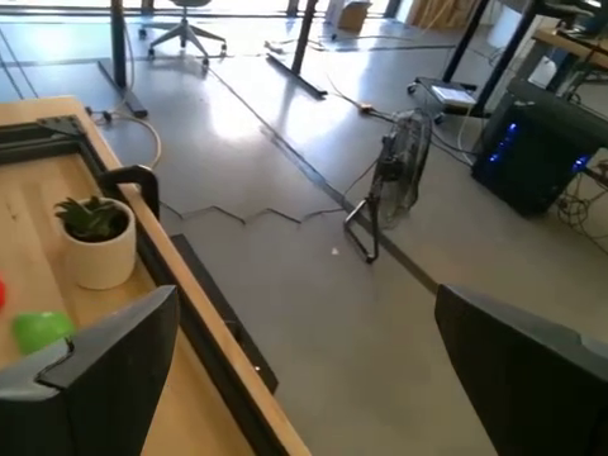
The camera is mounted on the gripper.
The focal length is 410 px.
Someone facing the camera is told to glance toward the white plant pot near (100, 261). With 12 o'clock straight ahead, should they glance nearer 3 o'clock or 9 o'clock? 3 o'clock
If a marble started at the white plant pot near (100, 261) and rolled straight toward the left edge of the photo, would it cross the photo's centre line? no
